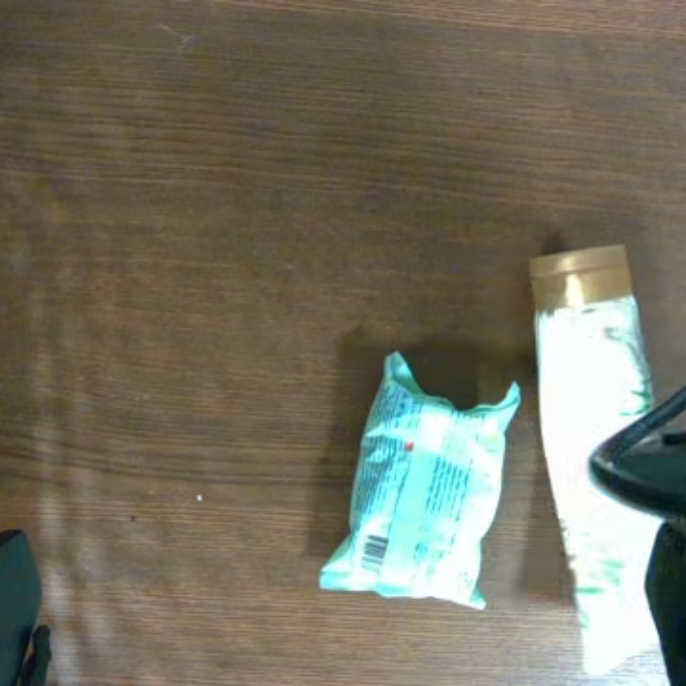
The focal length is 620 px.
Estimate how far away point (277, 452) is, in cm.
33.8
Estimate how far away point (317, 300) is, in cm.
34.4
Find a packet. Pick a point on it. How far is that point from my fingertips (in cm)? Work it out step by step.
Where the fingertips would meet: pixel (341, 563), depth ≈ 9.5 cm
Packet: pixel (431, 479), depth ≈ 30.9 cm
Forward = object depth − fingertip depth = 30.9 − 9.5 = 21.4 cm
Right of the fingertips ≈ 4.3 cm
Down from the fingertips ≈ 3.4 cm
Distance = √(forward² + right² + down²) = √(21.4² + 4.3² + 3.4²) = 22.1 cm
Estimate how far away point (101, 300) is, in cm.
33.9
